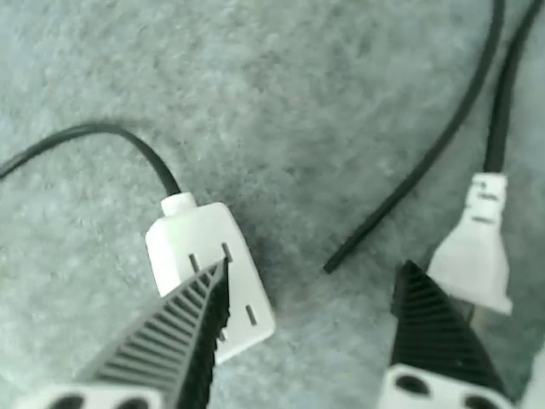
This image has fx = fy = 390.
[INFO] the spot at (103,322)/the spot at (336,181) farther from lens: The spot at (103,322).
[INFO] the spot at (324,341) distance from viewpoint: 13.1 cm.
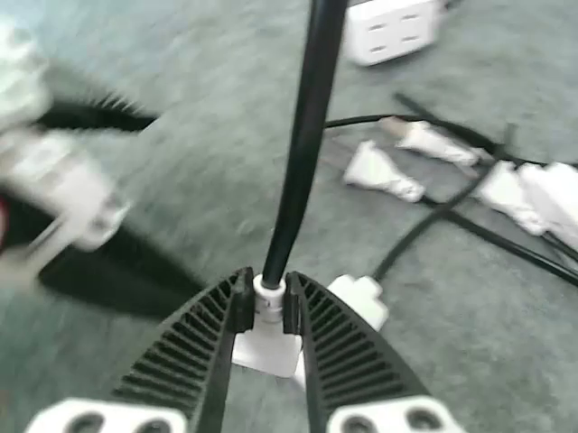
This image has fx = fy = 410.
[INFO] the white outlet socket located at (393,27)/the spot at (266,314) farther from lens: The white outlet socket located at (393,27).
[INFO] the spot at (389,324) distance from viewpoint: 20.1 cm.
